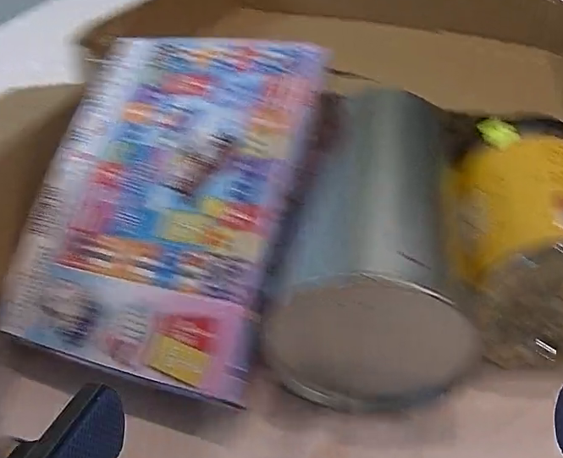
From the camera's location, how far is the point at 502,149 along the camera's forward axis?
0.26m

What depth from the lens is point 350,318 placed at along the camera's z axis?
0.20 metres

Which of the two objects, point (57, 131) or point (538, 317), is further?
point (57, 131)

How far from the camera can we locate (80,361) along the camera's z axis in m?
0.23

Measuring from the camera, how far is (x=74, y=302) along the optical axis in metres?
0.24

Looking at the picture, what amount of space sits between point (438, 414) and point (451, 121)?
0.17m

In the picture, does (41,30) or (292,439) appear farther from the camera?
(41,30)

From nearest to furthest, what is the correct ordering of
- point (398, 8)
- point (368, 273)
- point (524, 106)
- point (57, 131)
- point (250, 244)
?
point (368, 273)
point (250, 244)
point (57, 131)
point (524, 106)
point (398, 8)

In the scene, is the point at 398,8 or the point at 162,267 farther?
the point at 398,8

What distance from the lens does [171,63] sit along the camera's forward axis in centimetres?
29.8

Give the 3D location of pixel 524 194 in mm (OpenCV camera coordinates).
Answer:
(114, -16, 226)

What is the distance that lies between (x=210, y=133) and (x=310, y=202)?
2.71 inches

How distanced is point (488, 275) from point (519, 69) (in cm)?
38.8

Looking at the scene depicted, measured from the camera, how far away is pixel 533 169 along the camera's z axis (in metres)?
0.24

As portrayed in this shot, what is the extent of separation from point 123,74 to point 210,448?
0.723 feet

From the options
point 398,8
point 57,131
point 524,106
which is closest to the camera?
point 57,131

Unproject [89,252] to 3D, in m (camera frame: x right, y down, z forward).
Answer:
(-0.096, 0.012, 0.248)

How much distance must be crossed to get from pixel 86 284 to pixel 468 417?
7.47 inches

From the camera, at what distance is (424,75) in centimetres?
48.2

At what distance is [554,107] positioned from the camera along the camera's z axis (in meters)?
0.44

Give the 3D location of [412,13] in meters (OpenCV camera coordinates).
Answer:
(0.156, -0.263, 0.584)

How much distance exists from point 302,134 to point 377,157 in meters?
0.04

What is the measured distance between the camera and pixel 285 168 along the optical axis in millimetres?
248
